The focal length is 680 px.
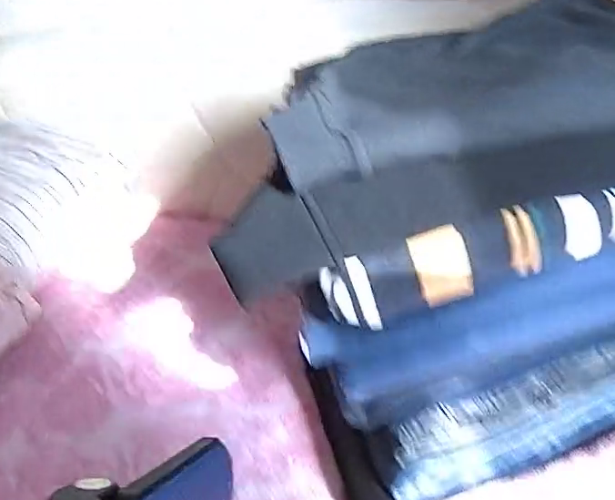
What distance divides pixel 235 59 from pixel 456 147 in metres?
0.493

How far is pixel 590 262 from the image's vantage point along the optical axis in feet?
1.368

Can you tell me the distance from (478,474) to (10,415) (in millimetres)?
493

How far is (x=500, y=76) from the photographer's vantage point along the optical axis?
1.319 feet

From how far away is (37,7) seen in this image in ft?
3.508

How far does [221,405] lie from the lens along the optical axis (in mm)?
649

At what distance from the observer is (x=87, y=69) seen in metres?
0.889

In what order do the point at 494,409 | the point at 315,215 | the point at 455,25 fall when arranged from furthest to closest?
the point at 455,25, the point at 494,409, the point at 315,215

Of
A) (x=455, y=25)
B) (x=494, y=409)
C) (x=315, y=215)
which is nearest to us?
(x=315, y=215)

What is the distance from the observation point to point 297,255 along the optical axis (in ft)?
1.231

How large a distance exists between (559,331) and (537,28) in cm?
22.5

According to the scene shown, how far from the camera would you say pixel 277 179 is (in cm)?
39.1

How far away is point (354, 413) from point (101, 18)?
0.810 m

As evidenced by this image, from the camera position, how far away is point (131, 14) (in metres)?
0.996

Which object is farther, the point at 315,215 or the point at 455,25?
the point at 455,25

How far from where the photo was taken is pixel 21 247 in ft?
2.474

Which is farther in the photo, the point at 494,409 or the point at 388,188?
the point at 494,409

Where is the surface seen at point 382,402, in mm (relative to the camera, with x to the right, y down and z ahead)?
(50, 104, 462)

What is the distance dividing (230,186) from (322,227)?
52.2 centimetres

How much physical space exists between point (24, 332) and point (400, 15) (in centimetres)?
57.9

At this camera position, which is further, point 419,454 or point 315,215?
point 419,454

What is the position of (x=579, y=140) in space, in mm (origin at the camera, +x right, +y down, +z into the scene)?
(158, -67, 379)

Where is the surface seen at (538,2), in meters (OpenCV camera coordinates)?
(0.182, -0.211, 0.522)
